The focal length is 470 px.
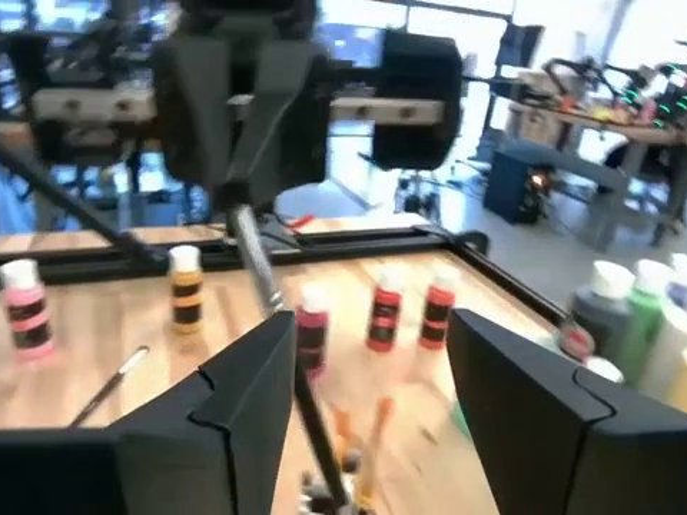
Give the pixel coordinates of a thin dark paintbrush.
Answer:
[258, 263]

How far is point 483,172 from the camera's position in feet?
14.477

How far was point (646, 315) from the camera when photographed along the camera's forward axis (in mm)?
411

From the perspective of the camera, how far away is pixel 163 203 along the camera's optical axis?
8.926ft

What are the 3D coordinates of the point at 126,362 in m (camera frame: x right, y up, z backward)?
(-0.225, -0.109, -0.477)

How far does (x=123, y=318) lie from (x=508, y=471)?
55.5 cm

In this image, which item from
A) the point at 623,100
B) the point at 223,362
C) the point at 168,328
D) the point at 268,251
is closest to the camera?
the point at 223,362

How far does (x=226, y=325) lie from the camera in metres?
0.557

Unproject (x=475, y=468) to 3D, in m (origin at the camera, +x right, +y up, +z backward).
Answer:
(0.114, -0.182, -0.402)

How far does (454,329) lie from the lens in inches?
4.12

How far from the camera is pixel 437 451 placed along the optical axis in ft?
1.363

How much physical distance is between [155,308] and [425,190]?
2399 millimetres

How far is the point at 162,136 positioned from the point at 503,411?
0.161 meters

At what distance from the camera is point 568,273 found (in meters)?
2.818

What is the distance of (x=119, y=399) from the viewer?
1.414 ft

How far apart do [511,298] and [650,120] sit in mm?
3248

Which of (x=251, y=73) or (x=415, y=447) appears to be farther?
(x=415, y=447)

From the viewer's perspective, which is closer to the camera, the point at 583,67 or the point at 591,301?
the point at 591,301
